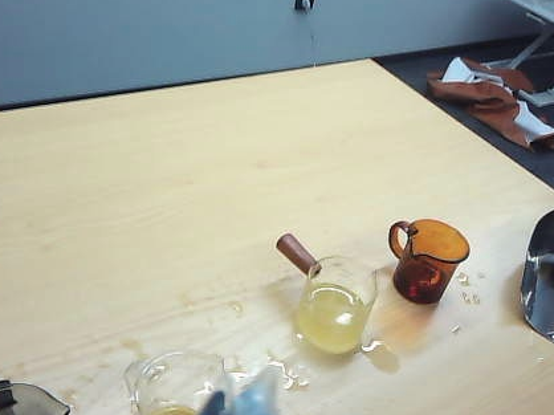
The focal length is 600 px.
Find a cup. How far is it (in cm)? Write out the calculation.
Pixel: (435, 247)
Edges: (428, 219), (428, 302)
Size in pixels = 302 − 219 = 83 px
Physical size ≈ 7.9 cm
Depth = focal length × physical size / size in pixels = 600 × 7.9 / 83 = 57.1 cm
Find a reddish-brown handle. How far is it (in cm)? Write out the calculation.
Pixel: (288, 245)
Edges: (280, 237), (310, 267)
Size in pixels = √((310 − 280)² + (267 − 237)²) = 42 px
Physical size ≈ 3.9 cm
Depth = focal length × physical size / size in pixels = 600 × 3.9 / 42 = 55.7 cm
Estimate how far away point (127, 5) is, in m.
1.958
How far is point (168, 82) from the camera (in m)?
2.235
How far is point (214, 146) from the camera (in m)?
0.715
